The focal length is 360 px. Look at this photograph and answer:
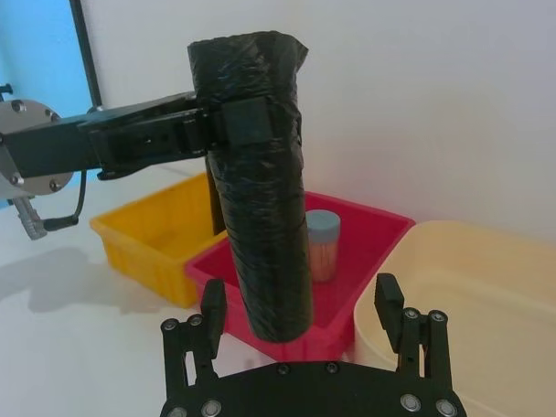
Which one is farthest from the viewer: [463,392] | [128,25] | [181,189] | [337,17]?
[128,25]

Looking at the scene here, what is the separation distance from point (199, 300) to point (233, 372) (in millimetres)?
98

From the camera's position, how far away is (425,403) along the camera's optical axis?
0.326 feet

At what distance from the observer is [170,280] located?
39.0cm

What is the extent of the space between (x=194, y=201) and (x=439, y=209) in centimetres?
34.5

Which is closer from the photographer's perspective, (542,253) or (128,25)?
(542,253)

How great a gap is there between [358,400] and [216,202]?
14.87 inches

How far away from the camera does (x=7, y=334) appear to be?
396mm

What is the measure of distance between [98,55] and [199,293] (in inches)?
24.28

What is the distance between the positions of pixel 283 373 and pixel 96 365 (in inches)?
12.52

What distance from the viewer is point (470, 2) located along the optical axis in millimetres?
347

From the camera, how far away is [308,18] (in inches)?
17.79

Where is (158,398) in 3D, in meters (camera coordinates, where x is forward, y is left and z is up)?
(0.319, 0.106, -0.169)

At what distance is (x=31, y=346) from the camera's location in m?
0.380

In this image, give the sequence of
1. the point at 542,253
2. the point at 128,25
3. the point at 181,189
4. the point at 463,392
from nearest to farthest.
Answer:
the point at 463,392
the point at 542,253
the point at 181,189
the point at 128,25

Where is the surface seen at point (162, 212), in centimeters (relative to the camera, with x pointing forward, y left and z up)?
(51.8, 16.6, -0.6)

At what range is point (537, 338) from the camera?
0.333m

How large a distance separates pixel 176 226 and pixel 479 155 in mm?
409

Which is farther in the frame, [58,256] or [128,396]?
[58,256]

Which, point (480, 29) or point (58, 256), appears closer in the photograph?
point (480, 29)

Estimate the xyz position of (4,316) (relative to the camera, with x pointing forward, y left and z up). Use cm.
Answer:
(41.9, 31.9, -12.7)

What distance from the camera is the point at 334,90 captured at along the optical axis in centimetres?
47.1

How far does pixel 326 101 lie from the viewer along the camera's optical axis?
0.484 m
